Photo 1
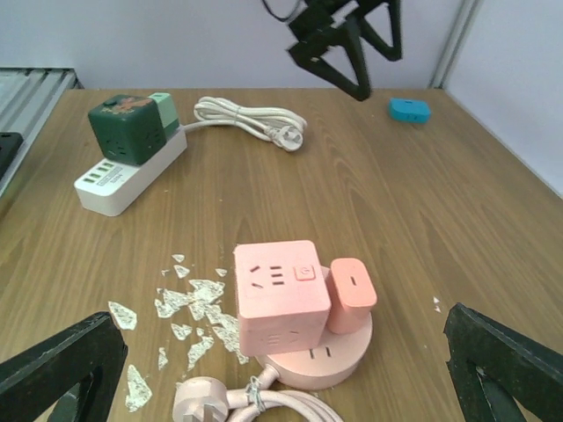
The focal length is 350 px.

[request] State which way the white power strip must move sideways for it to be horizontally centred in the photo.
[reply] Right.
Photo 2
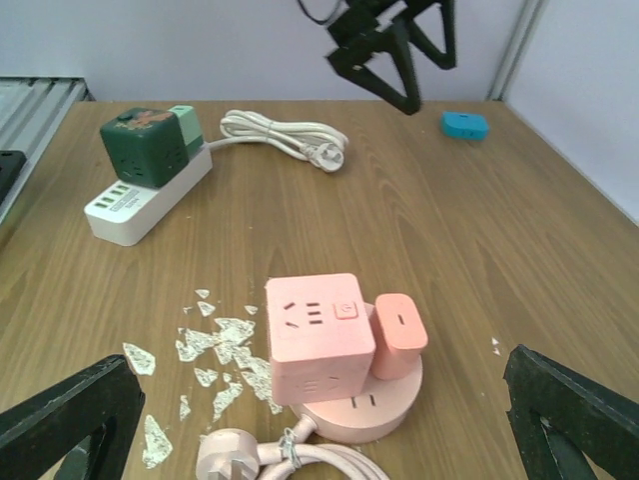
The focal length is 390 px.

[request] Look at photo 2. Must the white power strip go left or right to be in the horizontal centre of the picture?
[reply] Right.
